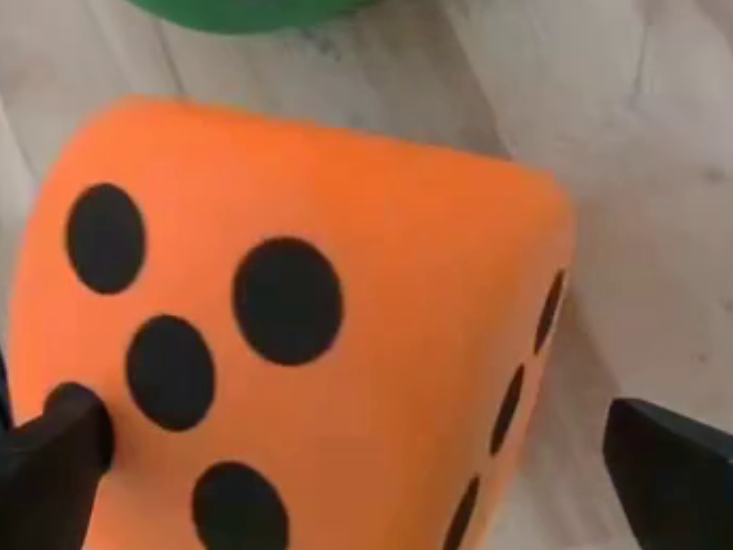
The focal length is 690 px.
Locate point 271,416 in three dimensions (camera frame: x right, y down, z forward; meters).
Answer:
(-0.013, 0.019, 0.091)

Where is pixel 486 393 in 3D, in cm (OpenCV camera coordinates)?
(1.6, 1.6, 9.7)

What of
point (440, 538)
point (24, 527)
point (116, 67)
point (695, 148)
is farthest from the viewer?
point (116, 67)

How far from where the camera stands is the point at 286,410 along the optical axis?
0.091 meters

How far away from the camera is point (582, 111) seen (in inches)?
5.96

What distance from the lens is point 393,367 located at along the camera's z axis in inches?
3.50

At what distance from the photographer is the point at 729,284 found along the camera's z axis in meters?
0.143

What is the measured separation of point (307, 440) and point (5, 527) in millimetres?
38

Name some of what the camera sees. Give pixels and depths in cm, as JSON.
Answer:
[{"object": "orange die", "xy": [282, 369], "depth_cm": 9.0}]

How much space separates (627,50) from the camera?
0.147 meters

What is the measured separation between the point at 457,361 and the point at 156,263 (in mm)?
44

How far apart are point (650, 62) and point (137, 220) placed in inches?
4.19

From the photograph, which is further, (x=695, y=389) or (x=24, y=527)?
(x=695, y=389)

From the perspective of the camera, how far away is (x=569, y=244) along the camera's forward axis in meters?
0.126

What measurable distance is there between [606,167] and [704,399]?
5.1 cm

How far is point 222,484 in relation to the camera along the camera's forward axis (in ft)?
0.312

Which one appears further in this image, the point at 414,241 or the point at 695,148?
the point at 695,148

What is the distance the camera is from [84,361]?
0.341 ft
